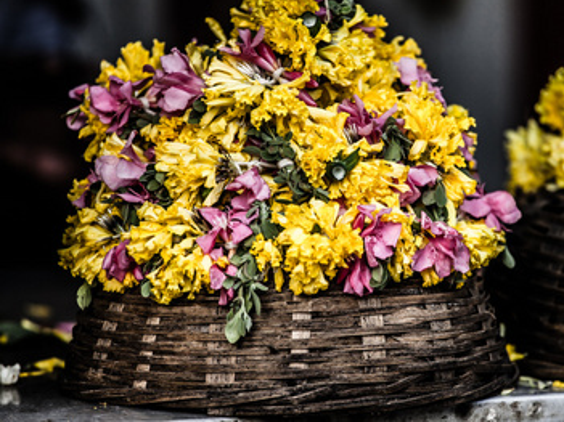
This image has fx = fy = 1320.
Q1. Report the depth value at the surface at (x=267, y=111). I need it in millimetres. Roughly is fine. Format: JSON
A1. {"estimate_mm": 923}

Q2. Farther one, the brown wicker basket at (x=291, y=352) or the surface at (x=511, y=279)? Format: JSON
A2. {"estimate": "surface at (x=511, y=279)"}

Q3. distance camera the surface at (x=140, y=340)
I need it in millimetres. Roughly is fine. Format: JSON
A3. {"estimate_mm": 933}

